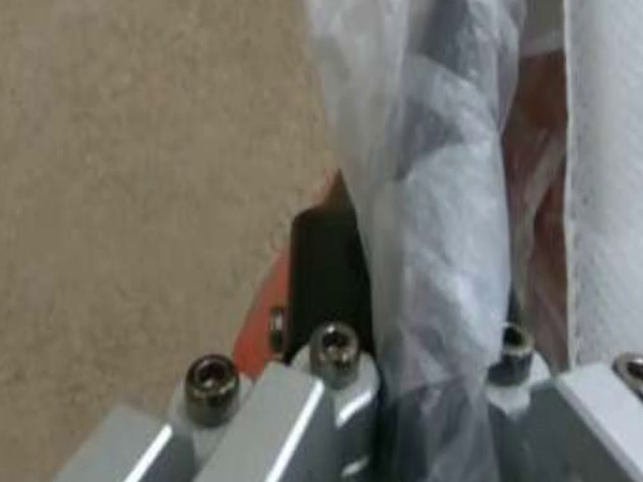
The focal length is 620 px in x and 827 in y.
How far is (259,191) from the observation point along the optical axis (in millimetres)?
480

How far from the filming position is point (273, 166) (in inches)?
19.28

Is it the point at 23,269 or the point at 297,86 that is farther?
the point at 297,86

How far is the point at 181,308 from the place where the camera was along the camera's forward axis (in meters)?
0.44

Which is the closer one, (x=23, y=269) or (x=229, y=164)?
(x=23, y=269)

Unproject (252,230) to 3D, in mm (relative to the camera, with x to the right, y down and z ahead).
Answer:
(-52, -7, 470)

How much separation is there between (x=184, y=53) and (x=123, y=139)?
77 millimetres

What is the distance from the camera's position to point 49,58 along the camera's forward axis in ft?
1.54

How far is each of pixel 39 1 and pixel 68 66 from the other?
0.166 feet

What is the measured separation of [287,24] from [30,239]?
9.75 inches

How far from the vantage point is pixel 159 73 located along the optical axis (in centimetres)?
48.9

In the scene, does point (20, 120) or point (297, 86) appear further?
point (297, 86)

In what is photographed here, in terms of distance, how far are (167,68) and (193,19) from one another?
43 millimetres

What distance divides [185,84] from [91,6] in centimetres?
9.1

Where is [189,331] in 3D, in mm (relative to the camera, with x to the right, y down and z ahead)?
(-92, 47, 436)

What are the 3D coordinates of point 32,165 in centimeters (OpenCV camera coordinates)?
(-20.8, -4.1, 44.2)

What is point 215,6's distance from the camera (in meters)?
0.52

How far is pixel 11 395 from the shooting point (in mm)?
397

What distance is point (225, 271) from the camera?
0.46 metres

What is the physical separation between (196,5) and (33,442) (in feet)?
0.93

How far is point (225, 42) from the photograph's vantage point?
51.2 centimetres
